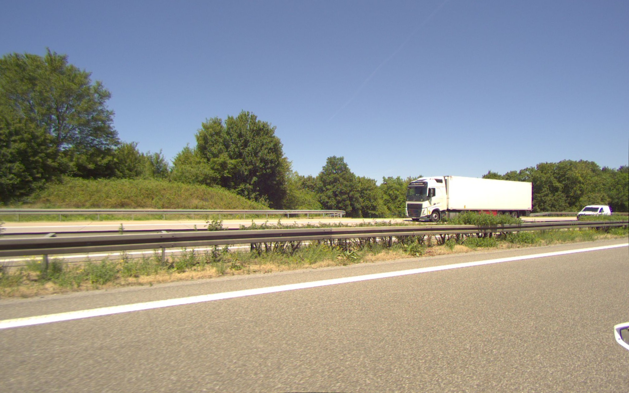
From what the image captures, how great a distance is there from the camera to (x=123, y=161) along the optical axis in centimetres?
3126

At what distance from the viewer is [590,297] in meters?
5.16

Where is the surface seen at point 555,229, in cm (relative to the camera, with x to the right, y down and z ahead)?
(1112, 137, 1503)

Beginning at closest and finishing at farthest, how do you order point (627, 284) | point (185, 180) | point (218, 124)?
point (627, 284)
point (185, 180)
point (218, 124)

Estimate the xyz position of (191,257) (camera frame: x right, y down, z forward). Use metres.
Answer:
(-2.97, 1.33, 7.66)

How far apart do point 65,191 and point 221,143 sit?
51.9 ft

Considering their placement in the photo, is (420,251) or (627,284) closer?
(627,284)

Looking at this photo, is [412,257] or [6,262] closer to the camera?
[6,262]

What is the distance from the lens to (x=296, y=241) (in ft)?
30.2

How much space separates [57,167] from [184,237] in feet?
95.0

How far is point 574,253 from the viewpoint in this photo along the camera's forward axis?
967 centimetres

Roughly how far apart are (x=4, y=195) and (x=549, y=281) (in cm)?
3089

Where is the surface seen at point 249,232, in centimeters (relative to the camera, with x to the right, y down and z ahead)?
(-162, 77, 770)

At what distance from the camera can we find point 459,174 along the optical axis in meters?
29.5

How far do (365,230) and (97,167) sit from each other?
28.6 m

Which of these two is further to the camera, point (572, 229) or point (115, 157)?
point (115, 157)

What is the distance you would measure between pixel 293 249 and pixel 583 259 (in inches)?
301

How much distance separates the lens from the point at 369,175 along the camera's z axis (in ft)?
253

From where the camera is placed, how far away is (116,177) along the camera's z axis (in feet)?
93.8

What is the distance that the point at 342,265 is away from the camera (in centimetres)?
727

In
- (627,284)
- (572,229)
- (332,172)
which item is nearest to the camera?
(627,284)

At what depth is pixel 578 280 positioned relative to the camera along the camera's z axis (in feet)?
20.5

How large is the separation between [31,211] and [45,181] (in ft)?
10.4
